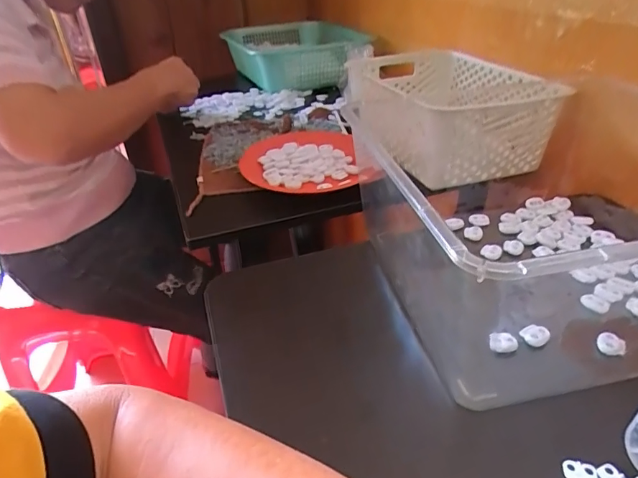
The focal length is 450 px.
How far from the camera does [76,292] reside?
2.552 feet

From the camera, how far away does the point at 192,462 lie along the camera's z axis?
0.227 meters

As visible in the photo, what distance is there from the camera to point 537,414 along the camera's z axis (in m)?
0.313

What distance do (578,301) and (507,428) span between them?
157mm

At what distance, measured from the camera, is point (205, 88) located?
0.990m

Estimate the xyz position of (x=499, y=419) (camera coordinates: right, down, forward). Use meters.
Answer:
(0.125, 0.125, 0.314)

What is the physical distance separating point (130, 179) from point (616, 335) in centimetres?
78.0

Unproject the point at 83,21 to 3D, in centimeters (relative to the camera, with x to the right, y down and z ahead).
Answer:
(-47.8, -44.2, 91.9)

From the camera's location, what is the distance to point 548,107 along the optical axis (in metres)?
0.575

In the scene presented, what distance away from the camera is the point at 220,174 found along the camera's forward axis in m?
0.657

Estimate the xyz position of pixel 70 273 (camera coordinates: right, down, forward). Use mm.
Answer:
(-416, 58, 757)

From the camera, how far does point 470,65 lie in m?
0.784

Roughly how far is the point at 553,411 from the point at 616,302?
0.483ft

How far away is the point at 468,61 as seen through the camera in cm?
78.2

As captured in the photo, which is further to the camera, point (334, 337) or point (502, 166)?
point (502, 166)

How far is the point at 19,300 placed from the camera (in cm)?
82.1

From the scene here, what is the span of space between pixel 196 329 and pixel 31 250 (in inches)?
11.67

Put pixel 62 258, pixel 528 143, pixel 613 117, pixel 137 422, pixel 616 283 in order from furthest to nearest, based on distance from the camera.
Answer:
pixel 62 258 → pixel 528 143 → pixel 613 117 → pixel 616 283 → pixel 137 422

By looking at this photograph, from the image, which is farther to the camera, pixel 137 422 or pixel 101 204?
pixel 101 204

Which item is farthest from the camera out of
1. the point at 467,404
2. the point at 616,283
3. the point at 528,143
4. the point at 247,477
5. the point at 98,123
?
the point at 98,123

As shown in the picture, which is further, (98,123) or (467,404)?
(98,123)

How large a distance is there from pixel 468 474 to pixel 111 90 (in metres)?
0.618

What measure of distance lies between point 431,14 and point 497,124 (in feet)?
2.355
